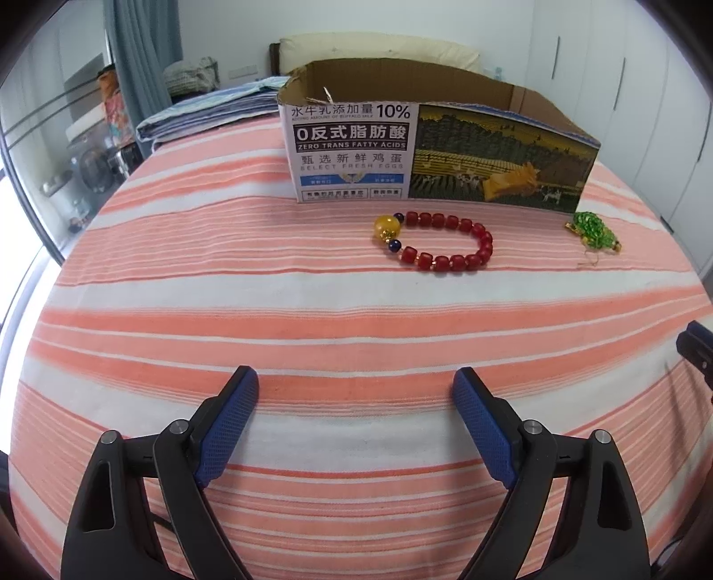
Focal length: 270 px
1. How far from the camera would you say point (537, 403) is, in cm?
Around 10.6 centimeters.
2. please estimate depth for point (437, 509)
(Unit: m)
Depth: 0.082 meters.
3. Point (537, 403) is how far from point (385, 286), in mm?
Approximately 104 millimeters.
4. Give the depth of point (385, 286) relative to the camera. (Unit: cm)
I'd say 15.1 centimeters.
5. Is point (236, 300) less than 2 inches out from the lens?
no
